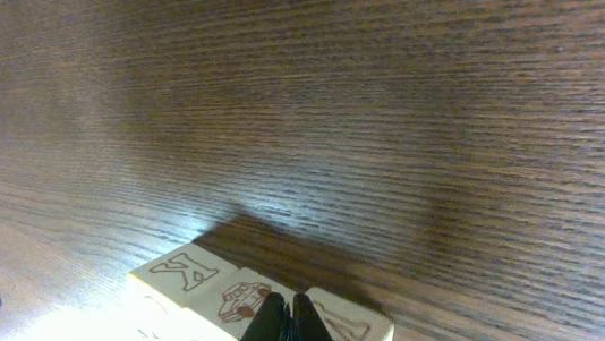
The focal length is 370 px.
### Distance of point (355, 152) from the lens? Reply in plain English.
11 centimeters.

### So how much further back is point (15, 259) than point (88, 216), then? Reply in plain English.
Point (15, 259) sits 9 centimeters further back.

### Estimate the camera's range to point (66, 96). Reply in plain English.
Estimated at 18 centimeters.

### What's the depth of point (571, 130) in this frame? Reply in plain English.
Point (571, 130) sits about 8 centimeters away.

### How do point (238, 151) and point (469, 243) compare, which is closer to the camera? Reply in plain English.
Point (469, 243), it seems.

